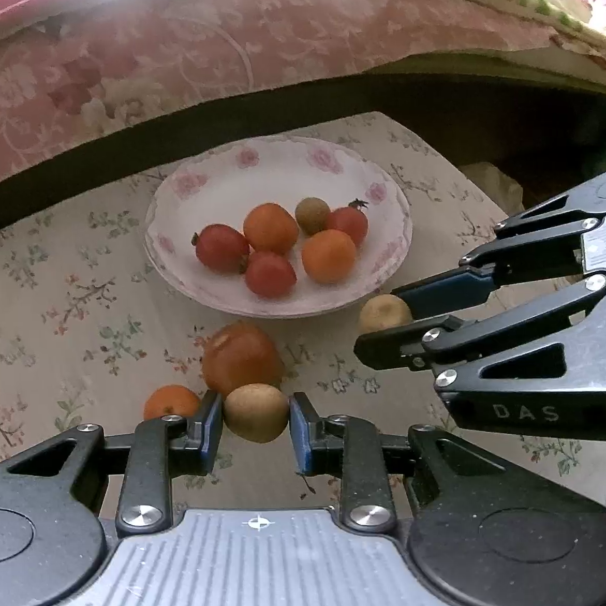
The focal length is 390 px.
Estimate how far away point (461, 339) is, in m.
0.12
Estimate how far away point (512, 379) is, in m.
0.09
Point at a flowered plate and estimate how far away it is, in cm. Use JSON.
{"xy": [220, 185], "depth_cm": 30.3}
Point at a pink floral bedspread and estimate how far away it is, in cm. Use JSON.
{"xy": [1, 103], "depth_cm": 24.0}
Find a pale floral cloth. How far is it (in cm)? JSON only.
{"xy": [50, 327], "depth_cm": 24.6}
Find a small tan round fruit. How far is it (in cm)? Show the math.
Position in the image: (257, 407)
Edges: (252, 441), (259, 383)
Size in the image = sqrt((259 - 252)**2 + (441 - 383)**2) = 58 px
True size ~ 2.3 cm
Distance = focal length * true size / size in the image = 390 * 2.3 / 58 = 15.5 cm
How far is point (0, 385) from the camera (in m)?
0.22
